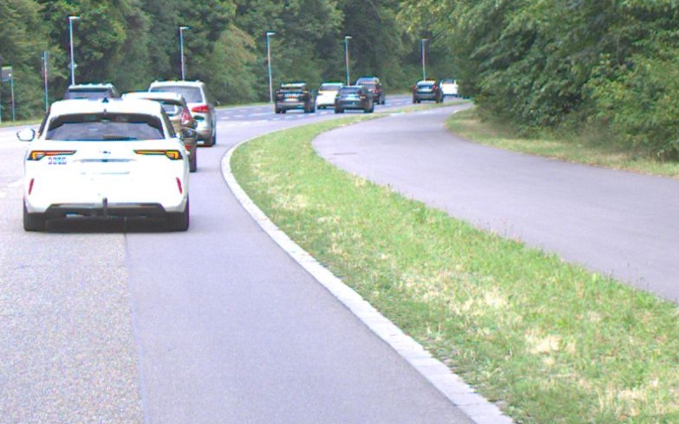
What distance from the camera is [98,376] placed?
15.6 metres

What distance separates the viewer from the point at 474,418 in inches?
554

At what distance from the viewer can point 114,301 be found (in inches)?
823

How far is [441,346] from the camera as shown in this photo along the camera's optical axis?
17581 millimetres

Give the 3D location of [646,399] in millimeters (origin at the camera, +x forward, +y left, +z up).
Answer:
(14286, -1437, -874)

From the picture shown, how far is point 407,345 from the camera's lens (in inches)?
700

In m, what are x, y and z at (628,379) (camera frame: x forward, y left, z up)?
(15.17, -1.43, -0.83)

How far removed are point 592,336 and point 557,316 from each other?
55.6 inches

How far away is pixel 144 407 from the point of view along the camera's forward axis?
1406 cm

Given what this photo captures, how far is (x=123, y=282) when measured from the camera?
2297cm

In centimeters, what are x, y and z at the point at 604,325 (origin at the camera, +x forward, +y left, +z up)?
(1805, -157, -67)

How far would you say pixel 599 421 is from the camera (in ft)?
44.0

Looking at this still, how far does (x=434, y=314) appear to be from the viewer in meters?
19.4
